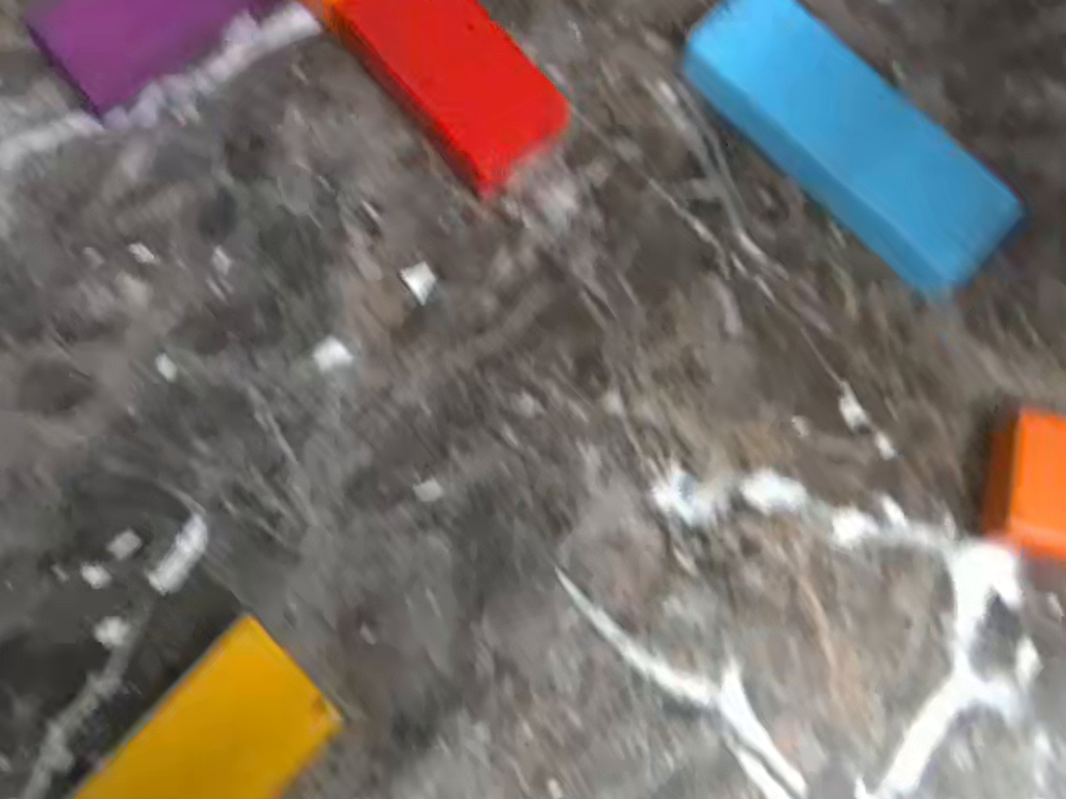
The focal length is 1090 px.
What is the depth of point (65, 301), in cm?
27.1
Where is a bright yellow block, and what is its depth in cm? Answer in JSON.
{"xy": [215, 752], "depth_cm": 23.1}
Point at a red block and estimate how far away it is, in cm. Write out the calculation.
Pixel: (452, 65)
Endpoints: (408, 106), (498, 26)
Size in pixels = sqrt((498 - 408)^2 + (106 - 26)^2) = 120 px
Real size: about 3.1 cm
Distance = focal length * real size / size in pixels = 1090 * 3.1 / 120 = 28.2 cm
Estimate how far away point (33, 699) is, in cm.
24.8
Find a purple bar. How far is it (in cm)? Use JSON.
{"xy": [151, 5], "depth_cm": 27.6}
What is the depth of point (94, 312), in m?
0.271
